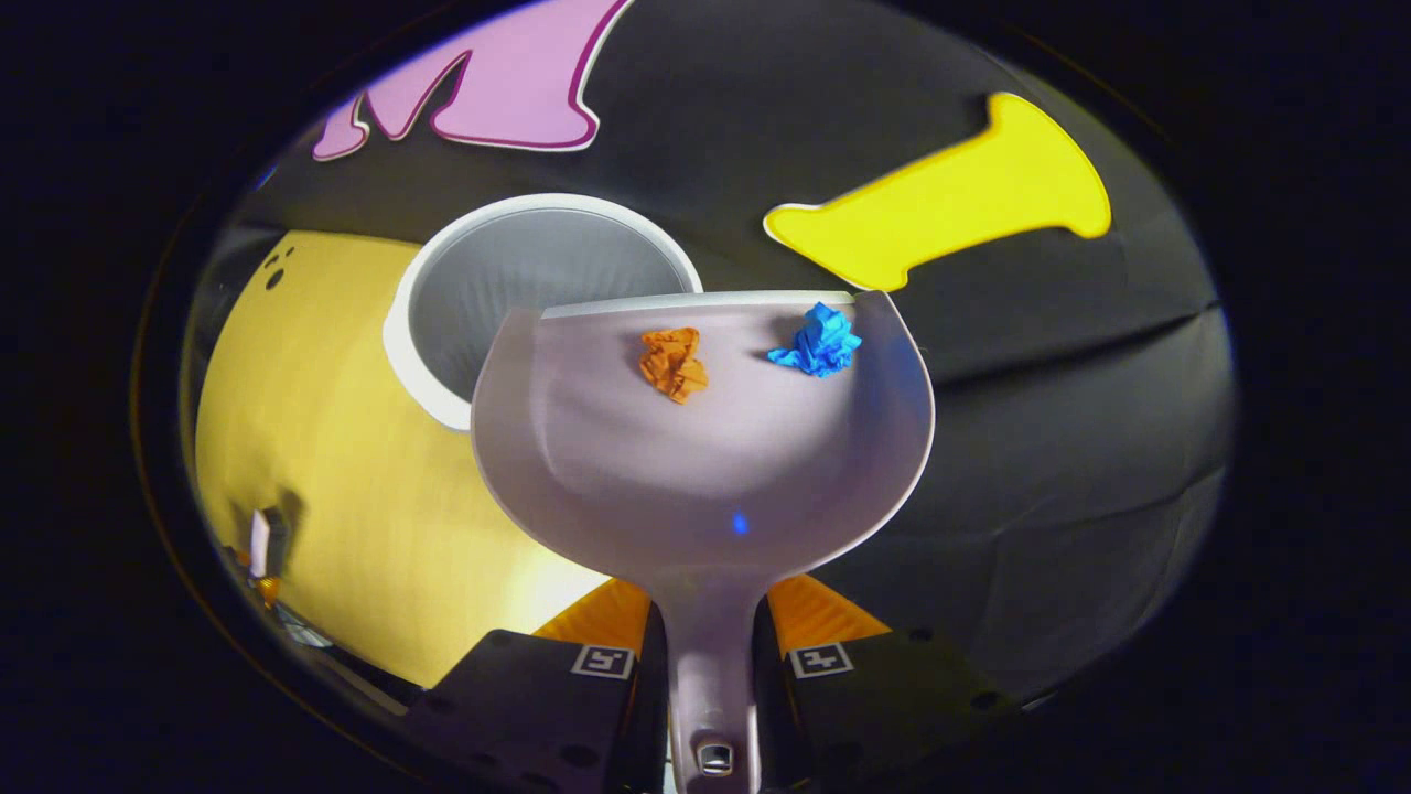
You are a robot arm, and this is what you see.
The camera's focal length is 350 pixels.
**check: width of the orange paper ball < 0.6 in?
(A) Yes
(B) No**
B

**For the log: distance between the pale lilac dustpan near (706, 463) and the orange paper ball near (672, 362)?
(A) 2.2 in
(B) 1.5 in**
A

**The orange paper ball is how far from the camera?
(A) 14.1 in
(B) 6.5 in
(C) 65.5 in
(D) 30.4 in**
B

